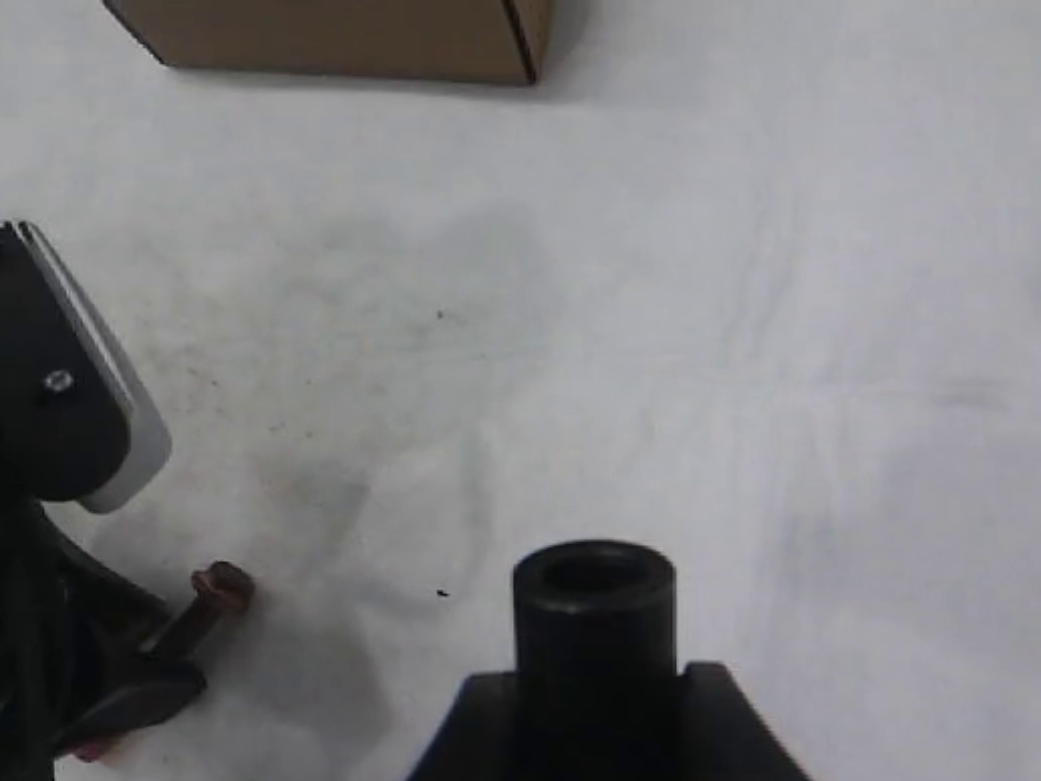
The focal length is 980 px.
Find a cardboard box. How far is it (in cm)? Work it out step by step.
Position in the image: (488, 41)
Edge pixels: (141, 42), (546, 42)
Span in the image = 546 - 141 = 405 px
Physical span ~ 14.5 cm
Depth = focal length * physical span / span in the image = 980 * 14.5 / 405 = 35.1 cm
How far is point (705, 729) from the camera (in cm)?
9.8
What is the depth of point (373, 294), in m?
0.339
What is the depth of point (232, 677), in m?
0.315
